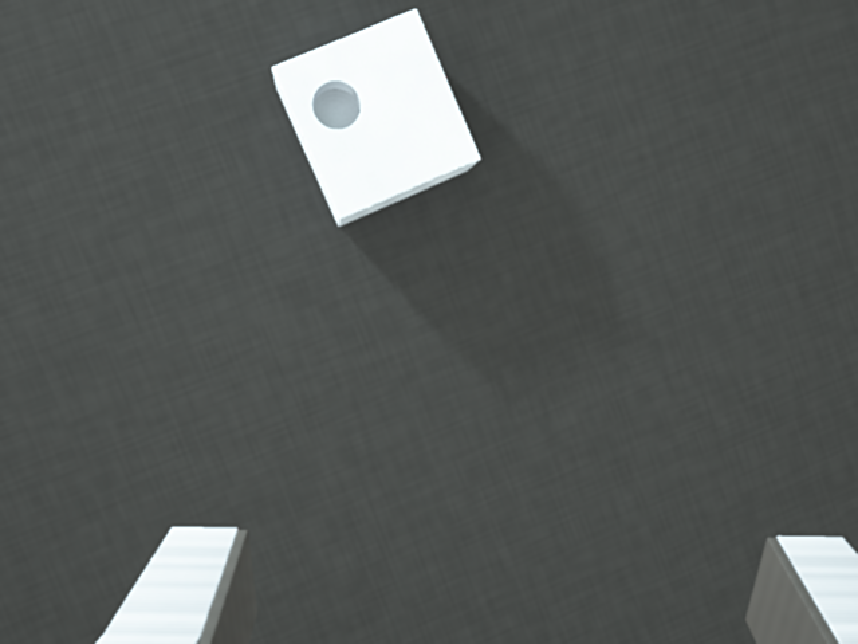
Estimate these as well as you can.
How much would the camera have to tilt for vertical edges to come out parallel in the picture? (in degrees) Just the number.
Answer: 82
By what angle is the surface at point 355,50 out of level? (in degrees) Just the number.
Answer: 0
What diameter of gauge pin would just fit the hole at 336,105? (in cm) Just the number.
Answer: 2.1
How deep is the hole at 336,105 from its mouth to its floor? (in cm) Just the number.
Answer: 1.3
